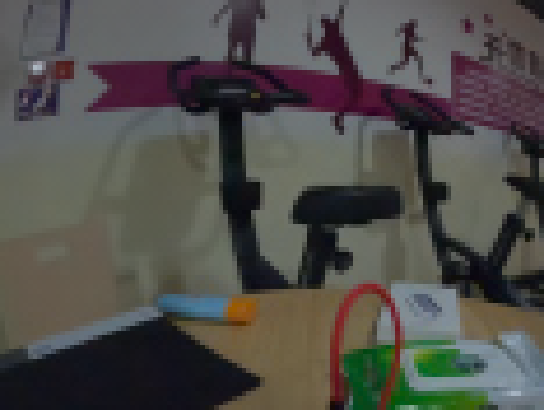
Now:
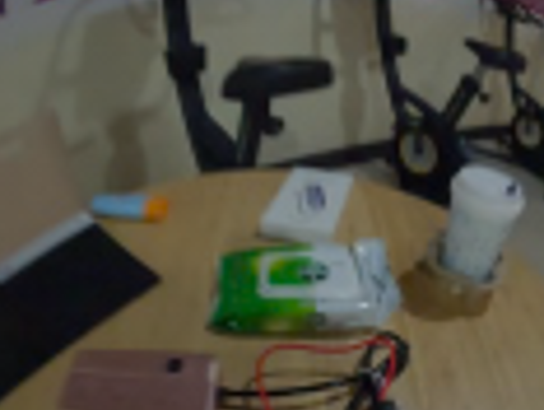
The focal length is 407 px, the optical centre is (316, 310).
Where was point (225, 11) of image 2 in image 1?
[274, 154]
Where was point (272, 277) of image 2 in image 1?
[421, 369]
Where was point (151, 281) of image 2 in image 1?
[248, 384]
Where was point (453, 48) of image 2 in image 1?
[485, 195]
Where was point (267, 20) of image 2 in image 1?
[313, 168]
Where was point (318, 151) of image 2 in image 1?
hidden
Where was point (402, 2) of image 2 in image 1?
[439, 146]
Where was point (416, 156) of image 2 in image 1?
hidden
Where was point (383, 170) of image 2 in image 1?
hidden
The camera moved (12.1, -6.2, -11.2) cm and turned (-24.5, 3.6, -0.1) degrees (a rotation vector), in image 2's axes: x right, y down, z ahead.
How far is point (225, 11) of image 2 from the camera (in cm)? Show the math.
Same point in image 1: (274, 154)
Lens distortion: too large to triangulate
Depth by eye ≈ 150.9 cm
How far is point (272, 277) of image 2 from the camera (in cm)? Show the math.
Same point in image 1: (421, 369)
Lens distortion: small
Corrected for the turn = (421, 369) rotated by (24.5, -3.6, 0.1) degrees = (397, 192)
Disparity in x = 397 - 272 = 125 px
Pixels from centre = 397 - 316 = 81 px
Depth = (focal length · move right - pixels from centre · move ahead) / disparity = (407 · 12.1 - 81 · (-11.2)) / 125 = (4924.7 - (-907.2)) / 125 = 5831.9 / 125 = 46.7 cm
